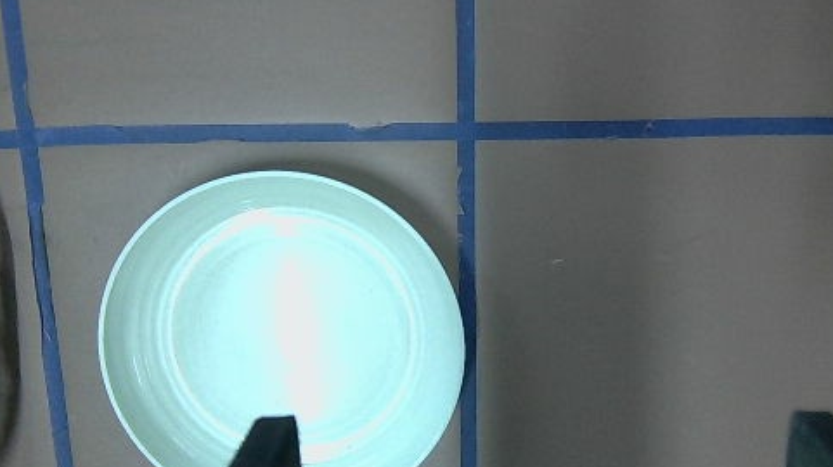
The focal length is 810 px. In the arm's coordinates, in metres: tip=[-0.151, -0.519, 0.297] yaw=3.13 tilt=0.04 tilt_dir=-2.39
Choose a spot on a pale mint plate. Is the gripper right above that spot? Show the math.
Pale mint plate: at (279, 339)
Where the gripper would land: (499, 217)
Gap right in the picture ~ -0.125 m
Gap up in the picture ~ -0.066 m
Picture right, in the arm's axes = (cos(yaw), sin(yaw)) = (cos(3.13), sin(3.13)) = (-1.000, 0.012)
Picture up, in the arm's axes = (-sin(yaw), cos(yaw)) = (-0.012, -1.000)
Move = gap right * picture right + gap up * picture up = -0.125 * (-1.000, 0.012) + (-0.066) * (-0.012, -1.000) = (0.126, 0.065) m
New position = tip + move = (-0.151, -0.519) + (0.126, 0.065) = (-0.025, -0.454) m
Distance to move = sqrt(0.126**2 + 0.065**2) = 0.142 m
Lined up (within 0.02 m)? 0.142 >= 0.02, so no
